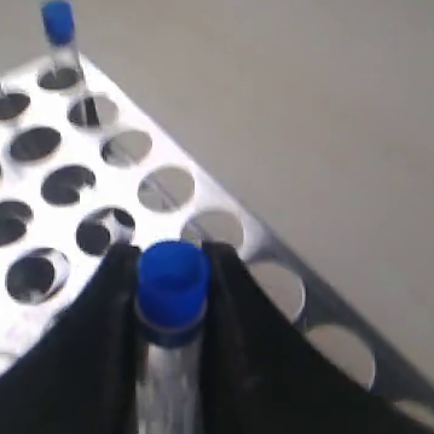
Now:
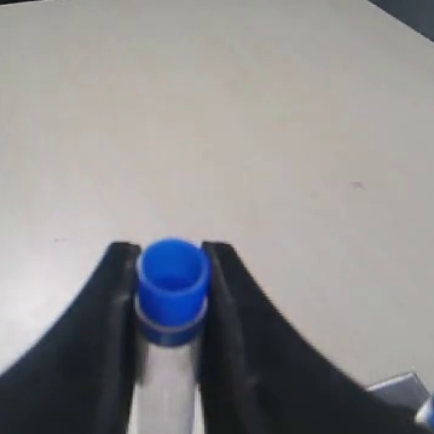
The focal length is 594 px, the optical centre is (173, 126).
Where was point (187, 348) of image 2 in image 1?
moved
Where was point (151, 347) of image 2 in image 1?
moved
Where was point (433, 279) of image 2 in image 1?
[169, 43]
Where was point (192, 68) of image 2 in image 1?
out of view
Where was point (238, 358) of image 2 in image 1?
on the gripper
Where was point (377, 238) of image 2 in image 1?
[128, 27]
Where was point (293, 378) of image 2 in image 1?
on the gripper
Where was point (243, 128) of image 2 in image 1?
out of view
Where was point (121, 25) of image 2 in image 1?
out of view
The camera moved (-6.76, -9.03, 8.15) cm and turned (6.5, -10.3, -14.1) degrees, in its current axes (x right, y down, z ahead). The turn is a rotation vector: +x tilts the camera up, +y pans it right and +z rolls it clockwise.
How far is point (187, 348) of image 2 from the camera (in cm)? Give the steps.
Match in image 1: it moved, so can't triangulate
Depth by eye ≈ 10.3 cm
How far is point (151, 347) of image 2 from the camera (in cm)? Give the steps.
Match in image 1: it moved, so can't triangulate
Depth by eye ≈ 10.3 cm
